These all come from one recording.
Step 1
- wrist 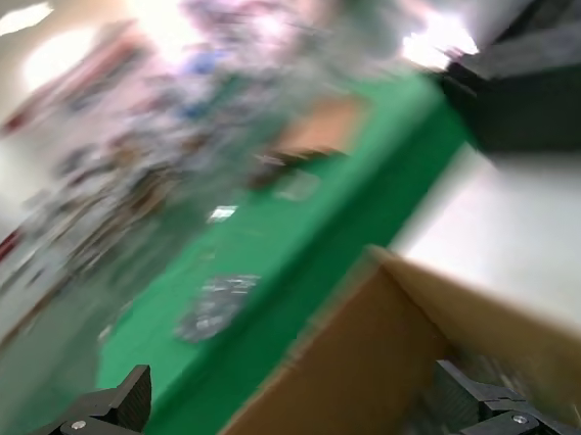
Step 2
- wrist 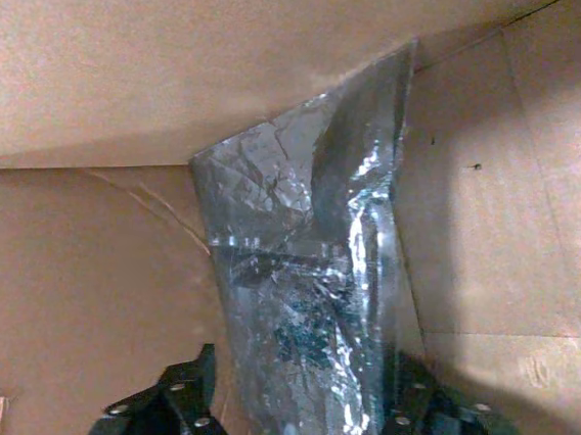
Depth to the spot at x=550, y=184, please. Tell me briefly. The spot at x=550, y=184 is at a depth of 14.4 cm.
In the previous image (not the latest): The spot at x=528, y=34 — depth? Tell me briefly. The spot at x=528, y=34 lies at roughly 52.0 cm from the camera.
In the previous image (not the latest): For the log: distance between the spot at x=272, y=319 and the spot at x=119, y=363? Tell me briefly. The spot at x=272, y=319 and the spot at x=119, y=363 sit about 47.9 cm from each other.
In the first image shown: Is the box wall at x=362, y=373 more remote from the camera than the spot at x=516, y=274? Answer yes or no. no
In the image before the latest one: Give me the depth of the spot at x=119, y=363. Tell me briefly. In camera coordinates, the spot at x=119, y=363 has a depth of 100.8 cm.
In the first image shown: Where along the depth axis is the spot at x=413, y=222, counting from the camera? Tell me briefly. The camera is separated from the spot at x=413, y=222 by 89.4 cm.
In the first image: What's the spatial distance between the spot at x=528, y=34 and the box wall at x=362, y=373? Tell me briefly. The spot at x=528, y=34 and the box wall at x=362, y=373 are 48.1 cm apart.
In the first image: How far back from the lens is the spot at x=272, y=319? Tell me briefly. From the lens, the spot at x=272, y=319 is about 80.1 cm away.
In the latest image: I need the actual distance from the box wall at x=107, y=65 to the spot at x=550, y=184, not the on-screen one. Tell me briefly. Going straight from the box wall at x=107, y=65 to the spot at x=550, y=184 covers 15.4 cm.
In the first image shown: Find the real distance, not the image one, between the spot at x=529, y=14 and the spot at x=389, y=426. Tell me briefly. The estimated distance from the spot at x=389, y=426 to the spot at x=529, y=14 is 53.8 cm.
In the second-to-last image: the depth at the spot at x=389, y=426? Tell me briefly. The camera sees the spot at x=389, y=426 at a depth of 36.4 cm.
